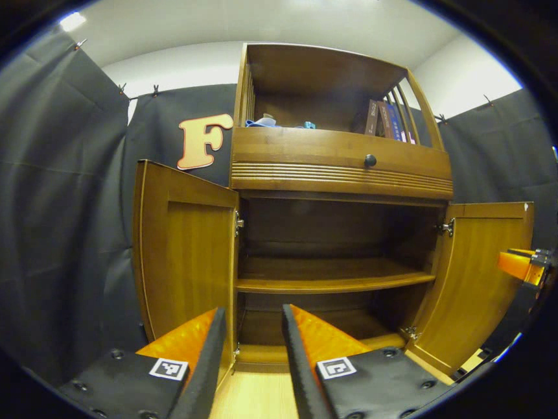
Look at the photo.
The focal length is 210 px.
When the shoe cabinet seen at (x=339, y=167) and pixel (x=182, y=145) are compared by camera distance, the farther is pixel (x=182, y=145).
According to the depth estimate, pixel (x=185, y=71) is 98.8 centimetres from the camera.
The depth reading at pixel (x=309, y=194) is 40.7 centimetres.
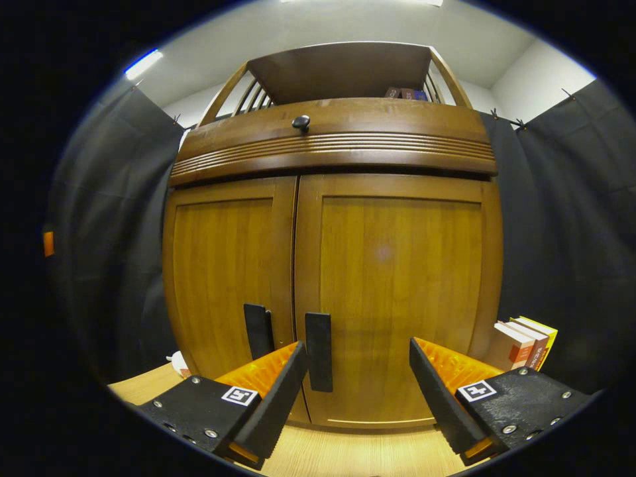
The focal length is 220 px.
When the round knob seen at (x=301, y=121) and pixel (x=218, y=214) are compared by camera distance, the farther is pixel (x=218, y=214).
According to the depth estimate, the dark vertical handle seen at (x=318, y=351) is 25.9 centimetres from the camera.
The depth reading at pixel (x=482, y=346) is 21.1 centimetres.
